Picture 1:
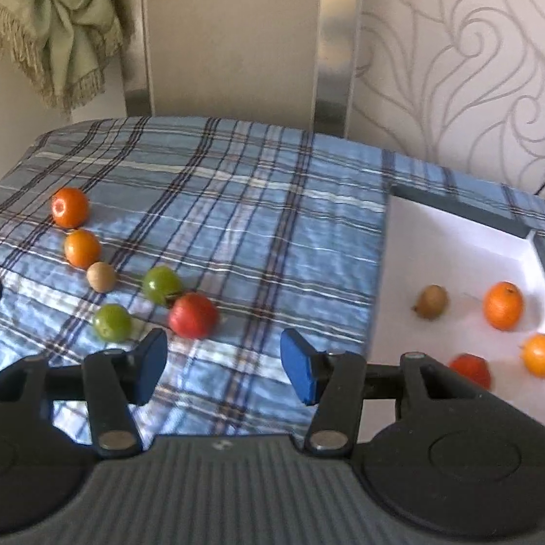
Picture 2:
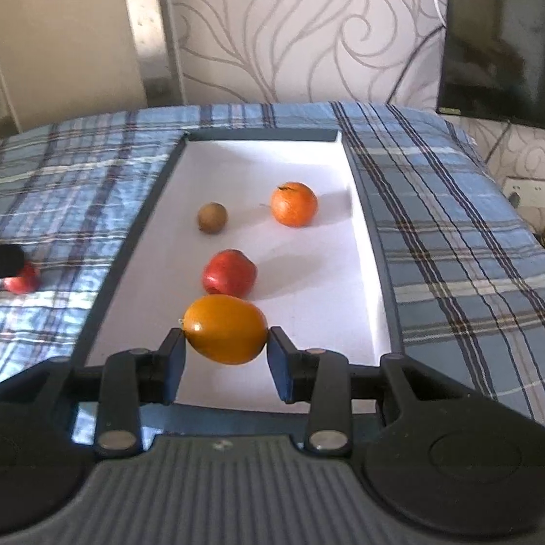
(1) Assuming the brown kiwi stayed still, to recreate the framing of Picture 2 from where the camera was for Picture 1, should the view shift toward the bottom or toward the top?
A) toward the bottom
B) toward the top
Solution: A) toward the bottom
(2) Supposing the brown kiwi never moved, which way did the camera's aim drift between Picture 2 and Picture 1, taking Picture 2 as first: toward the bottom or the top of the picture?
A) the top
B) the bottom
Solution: A) the top
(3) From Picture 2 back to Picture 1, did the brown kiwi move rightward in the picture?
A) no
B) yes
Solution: B) yes
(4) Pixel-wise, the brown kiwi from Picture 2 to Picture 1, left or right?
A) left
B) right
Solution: B) right
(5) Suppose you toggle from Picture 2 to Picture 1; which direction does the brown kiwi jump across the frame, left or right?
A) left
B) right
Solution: B) right
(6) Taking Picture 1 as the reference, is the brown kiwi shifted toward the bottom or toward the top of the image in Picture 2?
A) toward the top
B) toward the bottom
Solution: A) toward the top
